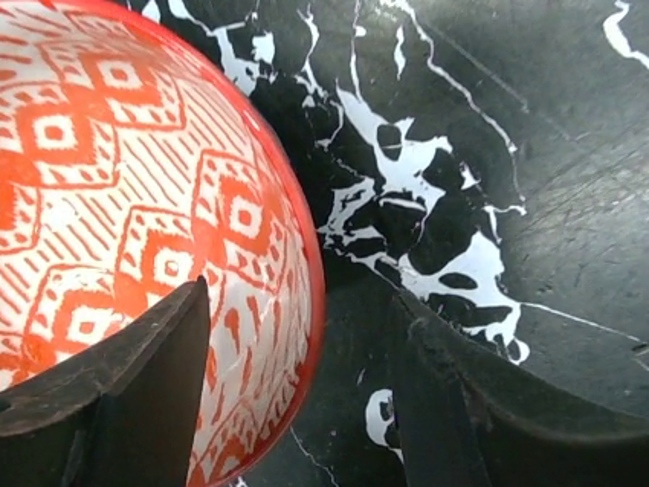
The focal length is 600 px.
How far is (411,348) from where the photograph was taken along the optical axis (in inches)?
4.54

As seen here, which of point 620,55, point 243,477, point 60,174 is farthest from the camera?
point 243,477

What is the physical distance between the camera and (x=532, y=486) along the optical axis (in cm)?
5.6

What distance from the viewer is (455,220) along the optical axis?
0.528 feet

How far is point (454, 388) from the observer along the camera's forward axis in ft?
0.286

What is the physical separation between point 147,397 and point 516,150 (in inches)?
4.21

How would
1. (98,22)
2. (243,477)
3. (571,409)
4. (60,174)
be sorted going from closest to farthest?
(571,409) < (98,22) < (60,174) < (243,477)

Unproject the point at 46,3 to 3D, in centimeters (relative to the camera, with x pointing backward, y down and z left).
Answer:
(-10.7, -4.5, 5.2)

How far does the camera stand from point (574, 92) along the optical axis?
14.5 centimetres

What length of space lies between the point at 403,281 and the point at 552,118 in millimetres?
58

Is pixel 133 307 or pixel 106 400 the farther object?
pixel 133 307

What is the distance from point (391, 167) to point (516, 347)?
61 millimetres

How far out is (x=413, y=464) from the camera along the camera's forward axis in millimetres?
116

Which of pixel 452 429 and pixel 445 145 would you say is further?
pixel 445 145

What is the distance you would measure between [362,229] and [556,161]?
5.3 centimetres

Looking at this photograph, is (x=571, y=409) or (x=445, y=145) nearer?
(x=571, y=409)

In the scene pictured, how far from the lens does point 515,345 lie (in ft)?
0.553

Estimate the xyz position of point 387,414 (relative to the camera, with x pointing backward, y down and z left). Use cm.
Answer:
(-18.4, 5.2, -1.9)

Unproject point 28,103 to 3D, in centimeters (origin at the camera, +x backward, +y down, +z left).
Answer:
(-14.5, -3.5, 7.4)

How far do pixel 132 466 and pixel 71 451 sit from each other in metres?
0.024

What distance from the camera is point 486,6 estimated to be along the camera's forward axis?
0.143 m

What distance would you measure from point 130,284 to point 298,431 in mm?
71

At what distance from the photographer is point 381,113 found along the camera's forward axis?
156mm
